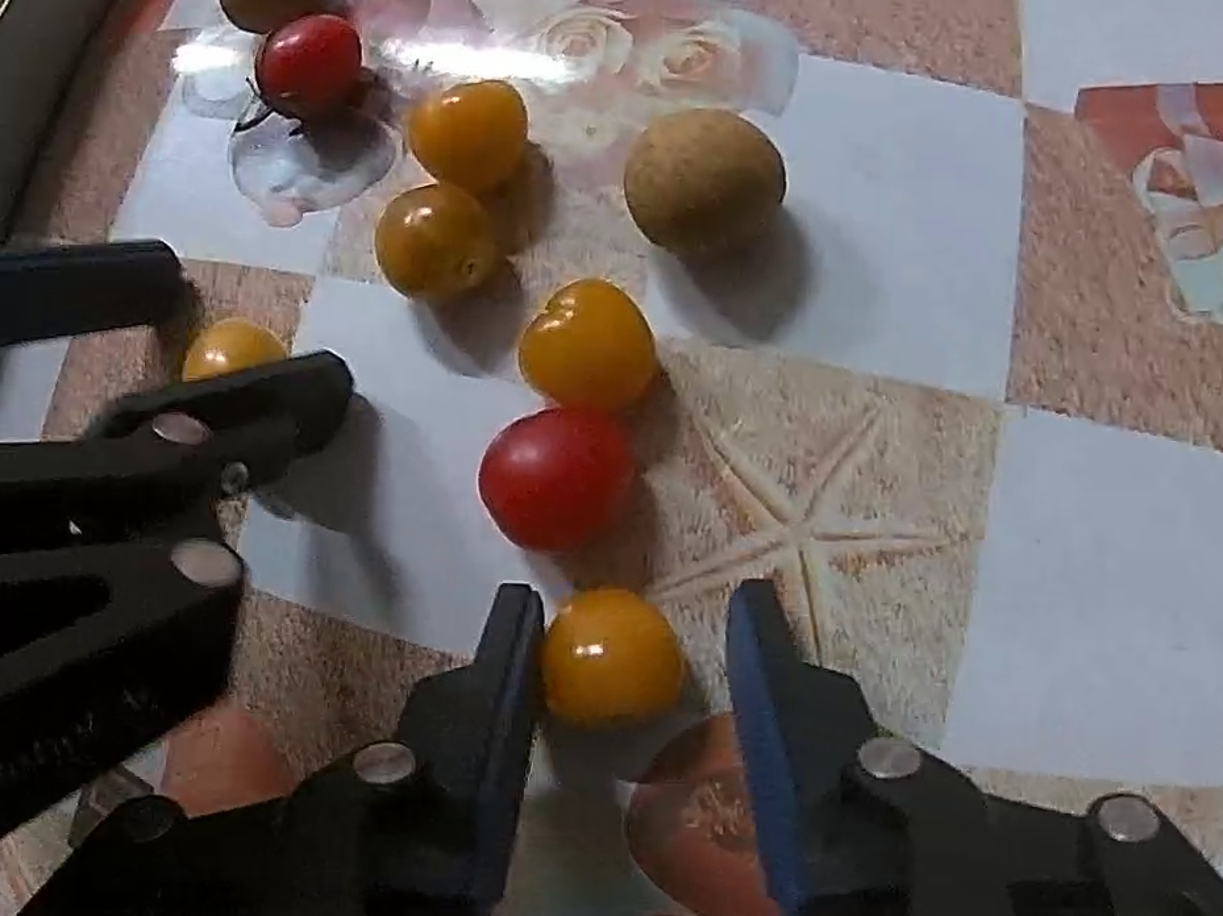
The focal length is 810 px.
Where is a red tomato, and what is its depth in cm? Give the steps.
Position in the image: (558, 473)
Endpoints: (490, 512), (629, 442)
Size in pixels = √((629 - 490)² + (512 - 442)²) = 156 px
Physical size ≈ 2.3 cm
Depth = focal length · physical size / size in pixels = 810 · 2.3 / 156 = 11.9 cm
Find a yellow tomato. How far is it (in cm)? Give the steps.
Position in the image: (587, 348)
Endpoints: (540, 311), (645, 388)
Size in pixels = √((645 - 540)² + (388 - 311)²) = 130 px
Physical size ≈ 2.0 cm
Depth = focal length · physical size / size in pixels = 810 · 2.0 / 130 = 12.5 cm
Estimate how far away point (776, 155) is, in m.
0.128
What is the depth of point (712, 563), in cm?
13.0
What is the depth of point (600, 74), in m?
0.154
